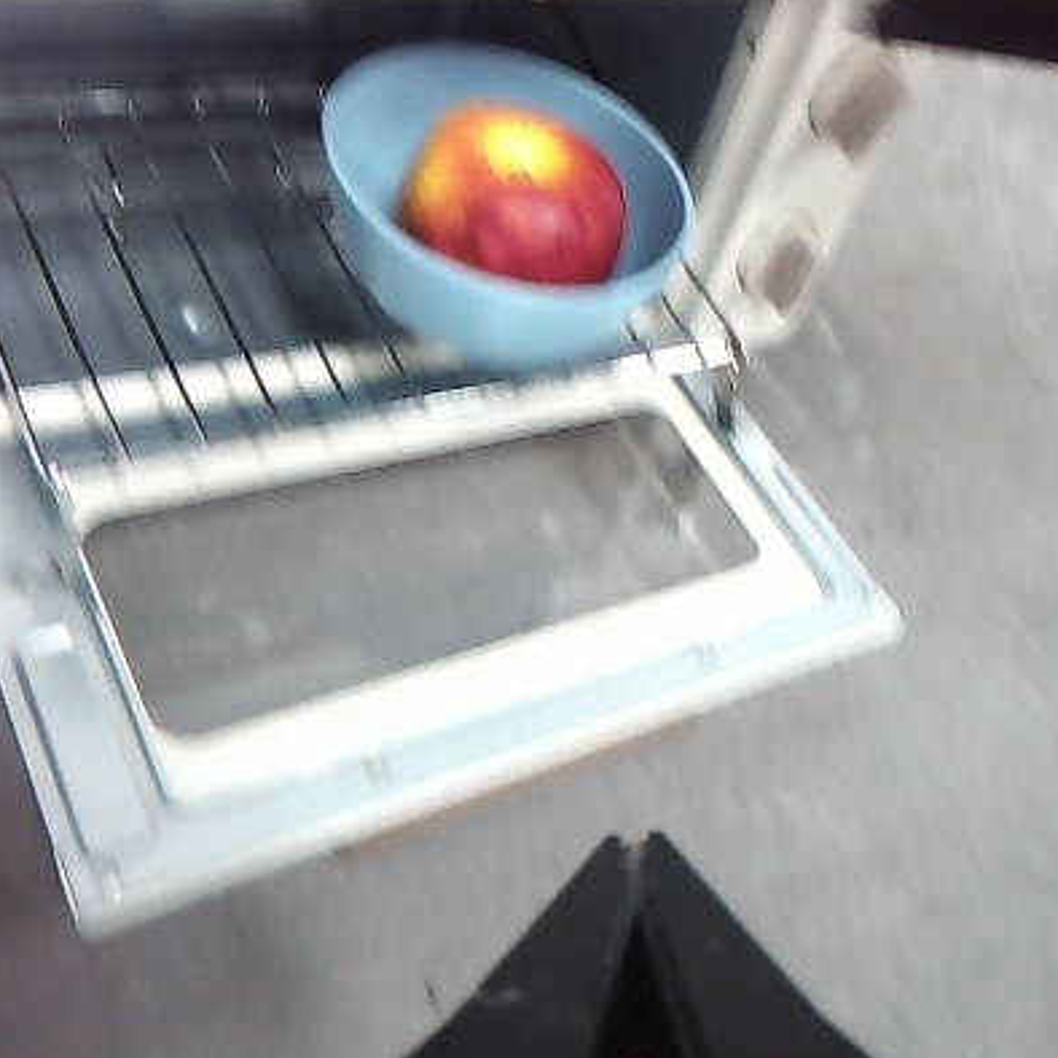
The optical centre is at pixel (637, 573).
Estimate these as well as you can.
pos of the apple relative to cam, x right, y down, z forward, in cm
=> (-3.8, -11.6, 37.3)
